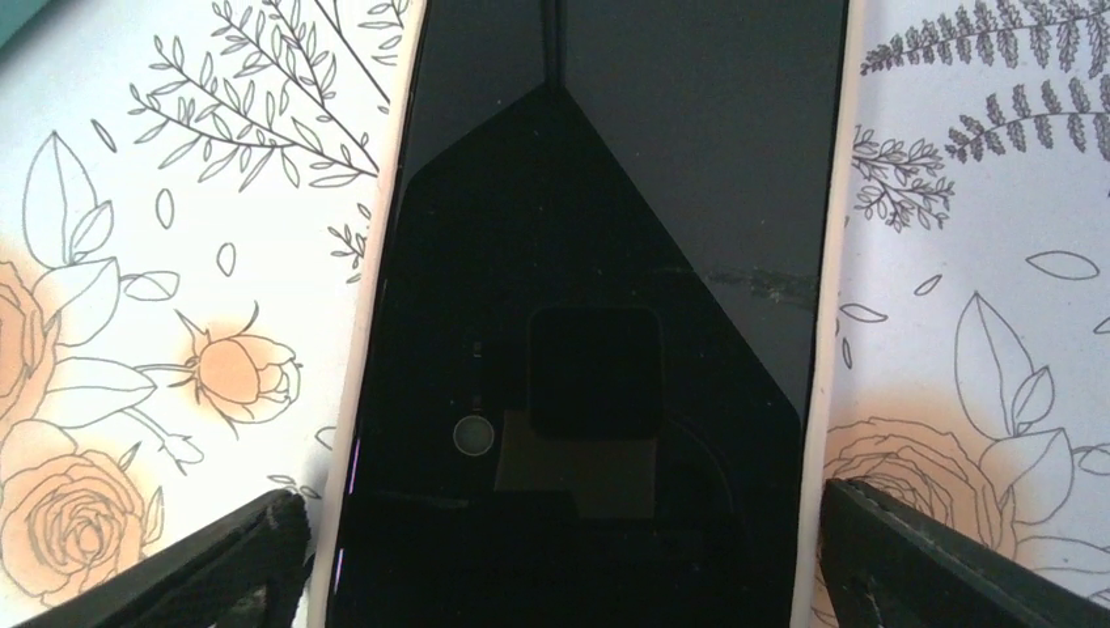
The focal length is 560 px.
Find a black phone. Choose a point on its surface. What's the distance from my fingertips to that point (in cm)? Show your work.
Where the fingertips would meet: at (568, 518), depth ~ 9.5 cm
Black phone: at (572, 484), depth ~ 9.3 cm
Forward = object depth - fingertip depth = 9.3 - 9.5 = -0.2 cm
Right of the fingertips ~ 0.1 cm
Down from the fingertips ~ -0.6 cm
Total distance = sqrt(forward**2 + right**2 + down**2) = sqrt((-0.2)**2 + 0.1**2 + (-0.6)**2) = 0.6 cm
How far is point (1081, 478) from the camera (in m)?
0.097
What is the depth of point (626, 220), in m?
0.097
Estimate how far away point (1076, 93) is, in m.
0.103
